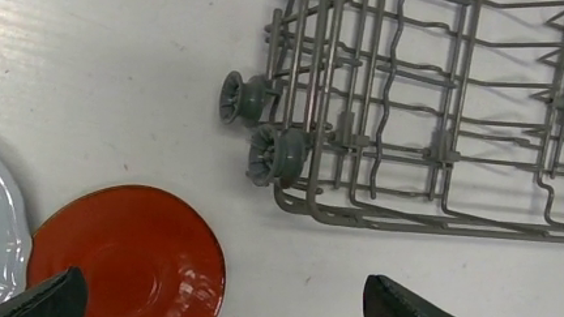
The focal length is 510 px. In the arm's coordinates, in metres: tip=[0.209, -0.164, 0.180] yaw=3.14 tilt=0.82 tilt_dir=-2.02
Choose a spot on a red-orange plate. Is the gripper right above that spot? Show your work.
Red-orange plate: at (145, 251)
Going straight down, the gripper lands at: (120, 211)
Offset right in the picture ≈ 0.015 m
Offset up in the picture ≈ -0.025 m
Picture right, in the arm's axes = (cos(yaw), sin(yaw)) = (cos(3.14), sin(3.14)) = (-1.000, 0.002)
Picture up, in the arm's axes = (-sin(yaw), cos(yaw)) = (-0.002, -1.000)
Move = offset right × picture right + offset up × picture up = 0.015 × (-1.000, 0.002) + (-0.025) × (-0.002, -1.000) = (-0.015, 0.025) m
Target = tip + move = (0.209, -0.164) + (-0.015, 0.025) = (0.194, -0.139) m
Distance to move = √((-0.015)² + 0.025²) = 0.029 m
Lined up (within 0.02 m)? 0.029 ≥ 0.02, so no
